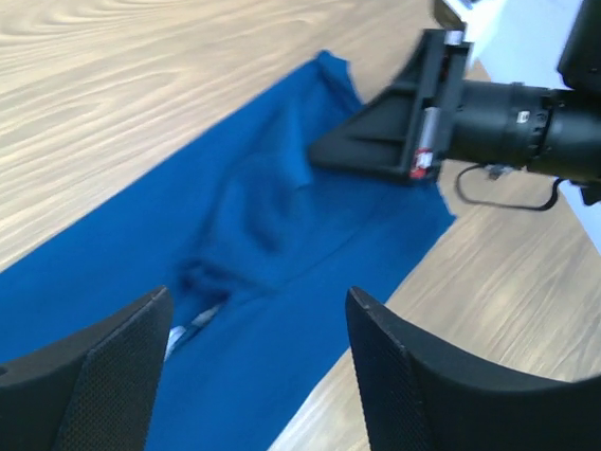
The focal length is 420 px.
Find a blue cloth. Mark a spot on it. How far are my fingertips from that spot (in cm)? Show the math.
Where the fingertips would meet: at (255, 295), depth ~ 14.9 cm
Blue cloth: at (248, 230), depth ~ 31.6 cm
Ahead = object depth - fingertip depth = 31.6 - 14.9 = 16.7 cm
Right of the fingertips ~ -1.3 cm
Down from the fingertips ~ -2.9 cm
Straight-line distance = sqrt(ahead**2 + right**2 + down**2) = sqrt(16.7**2 + (-1.3)**2 + (-2.9)**2) = 17.0 cm
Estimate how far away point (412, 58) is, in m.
0.28
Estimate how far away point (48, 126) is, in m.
0.28
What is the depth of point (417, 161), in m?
0.27
